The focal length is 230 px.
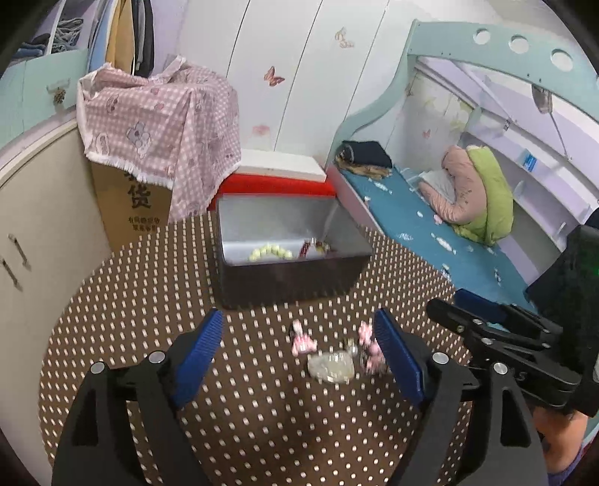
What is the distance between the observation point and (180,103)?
51.2 cm

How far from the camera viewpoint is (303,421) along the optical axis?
5.85 inches

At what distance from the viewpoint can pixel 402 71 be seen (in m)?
1.109

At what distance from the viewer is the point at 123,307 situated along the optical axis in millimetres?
174

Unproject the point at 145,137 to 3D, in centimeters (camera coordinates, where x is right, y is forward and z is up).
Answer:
(-47.9, 53.4, 35.0)

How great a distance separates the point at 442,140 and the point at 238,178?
5.512 ft

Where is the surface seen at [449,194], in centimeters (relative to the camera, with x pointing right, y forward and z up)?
(96.8, 124.7, 36.3)

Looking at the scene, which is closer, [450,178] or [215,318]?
[215,318]

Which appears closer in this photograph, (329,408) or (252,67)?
(329,408)

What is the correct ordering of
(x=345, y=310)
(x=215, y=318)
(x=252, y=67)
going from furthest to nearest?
(x=252, y=67), (x=345, y=310), (x=215, y=318)

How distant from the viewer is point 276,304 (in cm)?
22.6

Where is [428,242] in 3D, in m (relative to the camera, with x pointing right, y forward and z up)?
(0.611, 0.993, 0.037)

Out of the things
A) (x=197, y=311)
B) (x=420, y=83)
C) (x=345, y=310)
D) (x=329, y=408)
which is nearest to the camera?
(x=329, y=408)

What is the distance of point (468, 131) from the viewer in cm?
143.0

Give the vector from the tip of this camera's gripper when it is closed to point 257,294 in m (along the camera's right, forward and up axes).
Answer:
(-0.039, 0.073, -0.005)

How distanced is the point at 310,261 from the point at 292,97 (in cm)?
139.6

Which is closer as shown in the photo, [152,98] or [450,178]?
[152,98]

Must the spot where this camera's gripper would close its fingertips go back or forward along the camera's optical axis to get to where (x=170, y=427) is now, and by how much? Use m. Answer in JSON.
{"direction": "back", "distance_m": 0.091}

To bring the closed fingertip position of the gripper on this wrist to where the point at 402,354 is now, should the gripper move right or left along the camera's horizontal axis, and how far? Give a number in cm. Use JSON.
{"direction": "right", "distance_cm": 4.0}

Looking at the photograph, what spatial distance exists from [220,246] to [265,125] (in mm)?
1389

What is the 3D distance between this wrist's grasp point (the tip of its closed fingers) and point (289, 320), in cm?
9.6

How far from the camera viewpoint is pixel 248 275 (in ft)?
0.594

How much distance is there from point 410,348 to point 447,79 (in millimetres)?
1987

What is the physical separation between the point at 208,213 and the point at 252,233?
8.6cm

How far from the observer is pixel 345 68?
1.105 metres

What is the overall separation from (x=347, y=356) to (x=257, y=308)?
98 mm

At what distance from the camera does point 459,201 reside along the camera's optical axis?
115.6 cm
